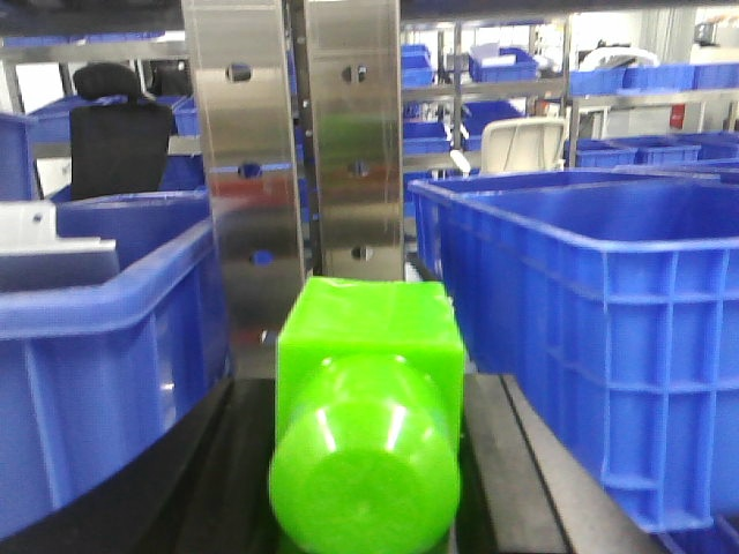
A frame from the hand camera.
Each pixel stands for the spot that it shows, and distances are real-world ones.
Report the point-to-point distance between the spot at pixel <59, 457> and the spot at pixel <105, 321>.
3 inches
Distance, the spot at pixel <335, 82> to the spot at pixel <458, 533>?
10 inches
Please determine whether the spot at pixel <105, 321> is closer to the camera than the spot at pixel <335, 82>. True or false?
true
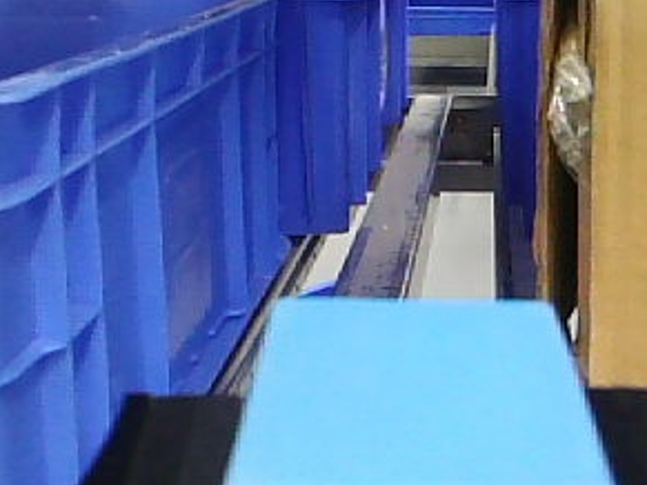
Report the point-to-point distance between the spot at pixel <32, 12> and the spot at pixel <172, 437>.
25 inches
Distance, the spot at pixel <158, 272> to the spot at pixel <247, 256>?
7 inches
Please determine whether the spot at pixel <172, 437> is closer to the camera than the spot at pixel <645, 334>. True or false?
true
